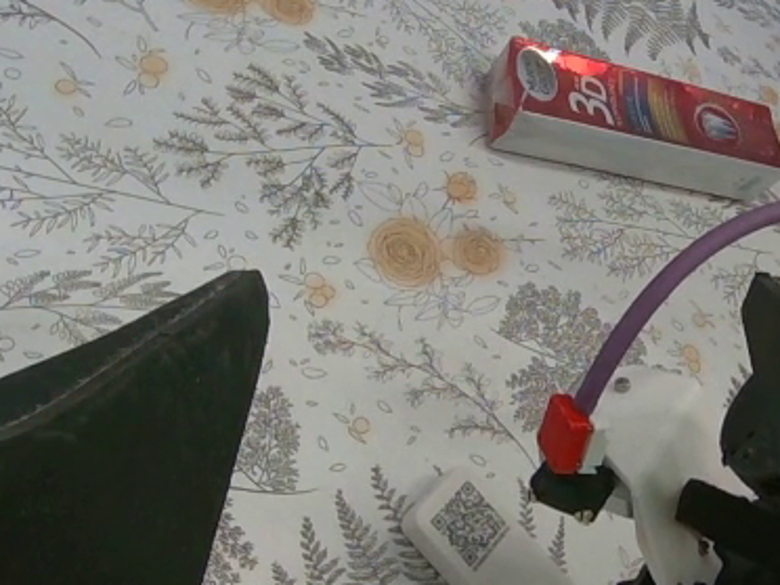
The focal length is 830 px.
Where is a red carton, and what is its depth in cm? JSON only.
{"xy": [560, 105], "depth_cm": 47.5}
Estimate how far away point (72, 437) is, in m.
0.085
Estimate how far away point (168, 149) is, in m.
0.393
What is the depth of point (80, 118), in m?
0.381
